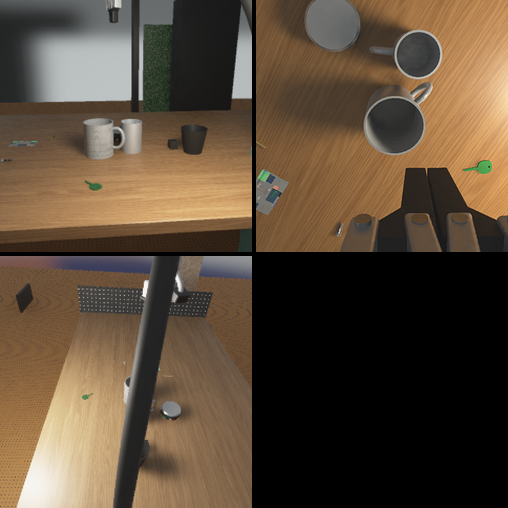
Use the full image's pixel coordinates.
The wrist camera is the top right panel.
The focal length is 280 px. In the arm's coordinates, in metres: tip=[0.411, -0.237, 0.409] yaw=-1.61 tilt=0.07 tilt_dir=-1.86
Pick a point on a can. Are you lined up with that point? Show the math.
Can: pixel (332, 24)
Spot straight below the gripper: (392, 74)
Offset right in the picture ≈ -0.090 m
Offset up in the picture ≈ 0.082 m
Picture right, in the arm's axes = (cos(yaw), sin(yaw)) = (cos(-1.61), sin(-1.61)) = (-0.039, -0.999)
Picture up, in the arm's axes = (-sin(yaw), cos(yaw)) = (0.999, -0.039)
Move = offset right × picture right + offset up × picture up = -0.090 × (-0.039, -0.999) + 0.082 × (0.999, -0.039) = (0.085, 0.087) m
Goal = tip + move = (0.411, -0.237) + (0.085, 0.087) = (0.496, -0.150) m
Distance to move = √(0.085² + 0.087²) = 0.122 m
Lined up (within 0.02 m)? 0.122 ≥ 0.02, so no
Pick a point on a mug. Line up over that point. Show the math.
Mug: pixel (414, 53)
Spot straight below the gripper: (392, 74)
Offset right in the picture ≈ 0.040 m
Offset up in the picture ≈ 0.036 m
Picture right, in the arm's axes = (cos(yaw), sin(yaw)) = (cos(-1.61), sin(-1.61)) = (-0.039, -0.999)
Picture up, in the arm's axes = (-sin(yaw), cos(yaw)) = (0.999, -0.039)
Move = offset right × picture right + offset up × picture up = 0.040 × (-0.039, -0.999) + 0.036 × (0.999, -0.039) = (0.034, -0.041) m
Goal = tip + move = (0.411, -0.237) + (0.034, -0.041) = (0.445, -0.278) m
Distance to move = √(0.034² + (-0.041)²) = 0.053 m
Lined up before moving (within 0.02 m)? 0.053 ≥ 0.02, so no
